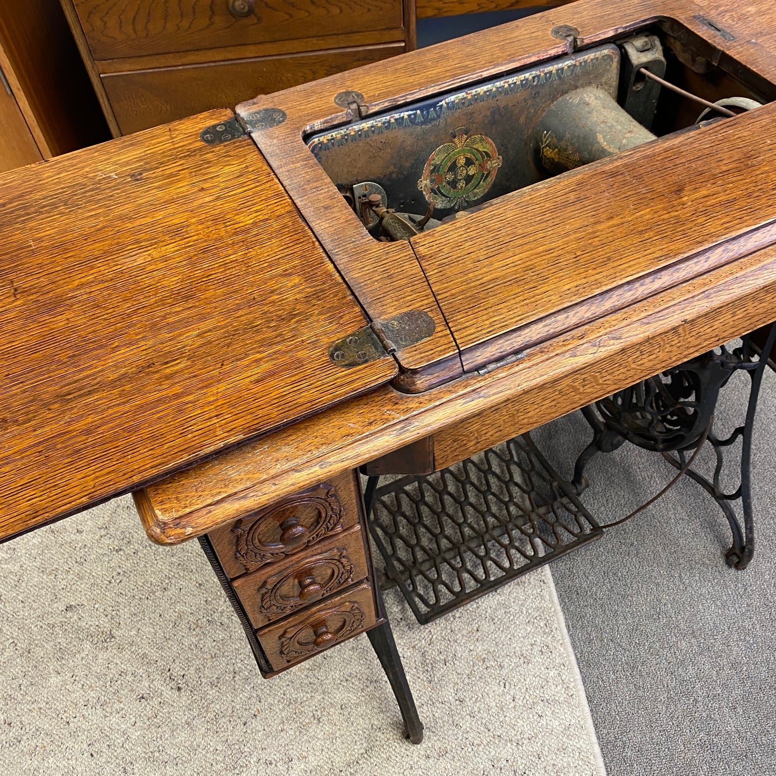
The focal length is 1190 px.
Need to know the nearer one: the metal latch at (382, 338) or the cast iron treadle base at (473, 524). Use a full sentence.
Comparing the metal latch at (382, 338) with the cast iron treadle base at (473, 524), the nearer to the camera is the metal latch.
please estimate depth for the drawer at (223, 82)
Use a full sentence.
The drawer at (223, 82) lies at roughly 172.5 centimeters from the camera.
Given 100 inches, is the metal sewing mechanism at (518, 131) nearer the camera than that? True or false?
True.
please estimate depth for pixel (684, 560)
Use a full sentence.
In this image, the depth of pixel (684, 560) is roughly 164.1 centimeters.
